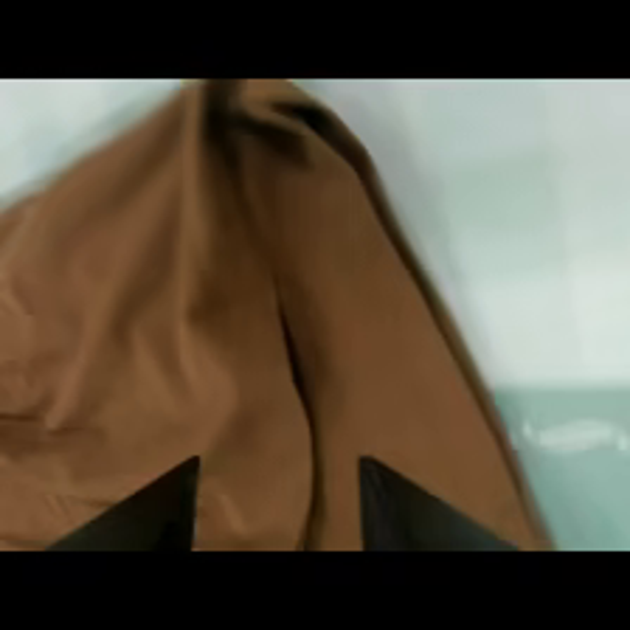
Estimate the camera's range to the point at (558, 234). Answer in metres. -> Approximately 0.201 m.
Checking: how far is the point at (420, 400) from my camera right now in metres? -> Approximately 0.250 m.
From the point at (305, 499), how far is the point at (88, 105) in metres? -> Approximately 0.218 m.
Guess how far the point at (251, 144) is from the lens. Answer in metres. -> Approximately 0.255 m.
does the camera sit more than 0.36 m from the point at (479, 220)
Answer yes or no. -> No.
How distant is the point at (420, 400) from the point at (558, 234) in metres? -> Approximately 0.081 m.
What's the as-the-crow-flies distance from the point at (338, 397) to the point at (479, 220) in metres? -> Approximately 0.093 m.
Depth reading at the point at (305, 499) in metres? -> Approximately 0.290 m.
